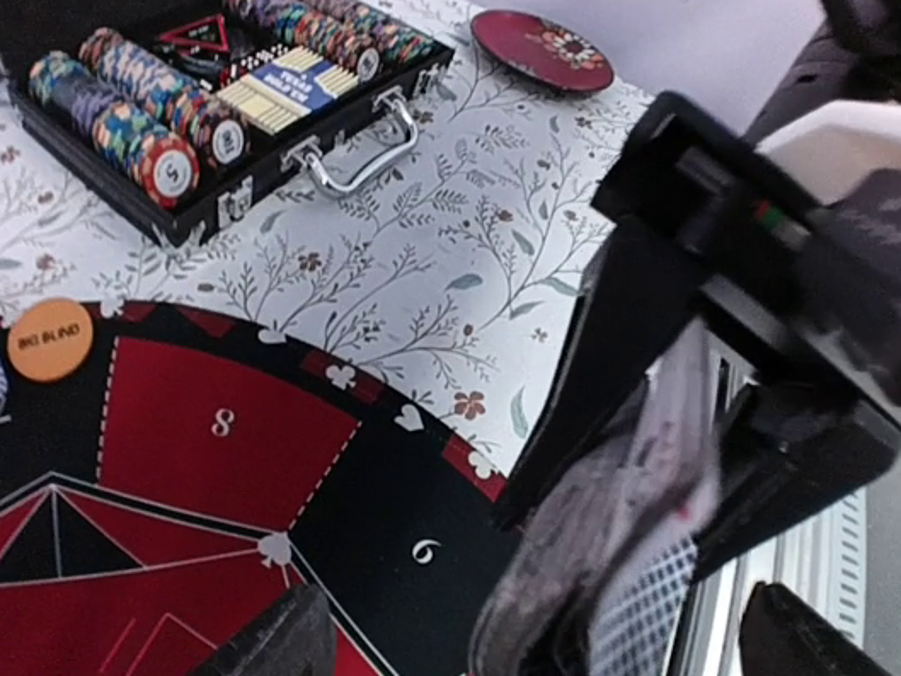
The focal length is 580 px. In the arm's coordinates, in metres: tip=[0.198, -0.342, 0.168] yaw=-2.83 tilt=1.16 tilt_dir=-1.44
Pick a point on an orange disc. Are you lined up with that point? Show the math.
Orange disc: pixel (50, 341)
Spot straight below the gripper: (536, 618)
Error right in the image ≈ -0.197 m
Error up in the image ≈ 0.111 m
Image right, in the arm's axes = (cos(yaw), sin(yaw)) = (cos(-2.83), sin(-2.83)) = (-0.952, -0.307)
Image up, in the arm's axes = (-sin(yaw), cos(yaw)) = (0.307, -0.952)
Move = error right × image right + error up × image up = -0.197 × (-0.952, -0.307) + 0.111 × (0.307, -0.952) = (0.222, -0.045) m
Goal = tip + move = (0.198, -0.342) + (0.222, -0.045) = (0.420, -0.387) m
Length of the move = √(0.222² + (-0.045)²) = 0.227 m
Lined up (within 0.02 m)? 0.227 ≥ 0.02, so no
